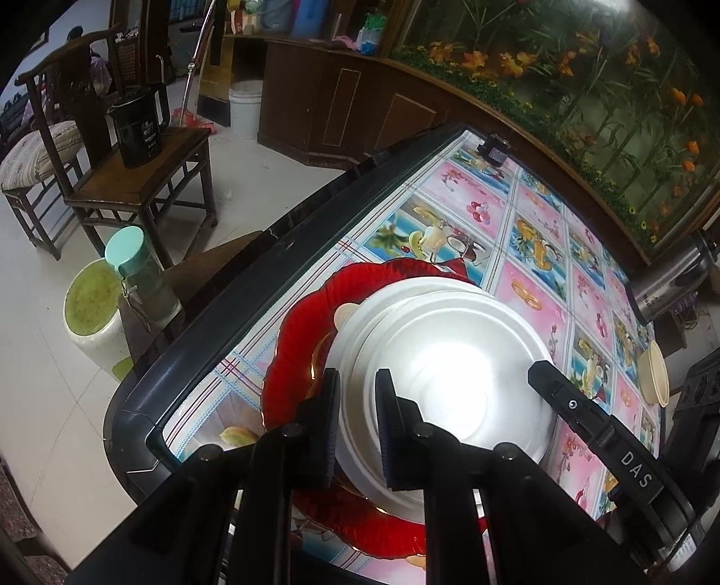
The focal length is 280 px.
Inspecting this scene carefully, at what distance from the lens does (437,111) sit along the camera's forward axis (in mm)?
1002

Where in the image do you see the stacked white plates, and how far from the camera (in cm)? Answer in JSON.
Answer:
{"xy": [450, 360], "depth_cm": 15.7}

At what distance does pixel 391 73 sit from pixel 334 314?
134.5cm

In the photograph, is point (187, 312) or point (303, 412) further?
point (187, 312)

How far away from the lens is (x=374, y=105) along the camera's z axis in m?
1.116

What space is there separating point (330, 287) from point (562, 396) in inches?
5.90

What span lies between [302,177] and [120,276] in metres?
1.283

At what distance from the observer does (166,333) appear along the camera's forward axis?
0.173m

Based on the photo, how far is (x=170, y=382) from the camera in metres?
0.150

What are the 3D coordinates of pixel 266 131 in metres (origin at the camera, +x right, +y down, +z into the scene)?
(-0.531, -1.021, 1.345)

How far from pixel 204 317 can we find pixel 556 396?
0.758ft

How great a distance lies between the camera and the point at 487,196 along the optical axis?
37.3 centimetres

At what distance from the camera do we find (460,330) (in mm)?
156

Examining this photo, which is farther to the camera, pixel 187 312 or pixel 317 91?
pixel 317 91

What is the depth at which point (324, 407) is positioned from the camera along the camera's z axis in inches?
3.63

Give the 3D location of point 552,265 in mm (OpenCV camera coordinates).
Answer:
(297, -59, 342)

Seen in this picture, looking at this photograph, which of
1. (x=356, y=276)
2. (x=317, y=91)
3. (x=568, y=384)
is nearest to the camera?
(x=568, y=384)

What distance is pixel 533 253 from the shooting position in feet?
1.107
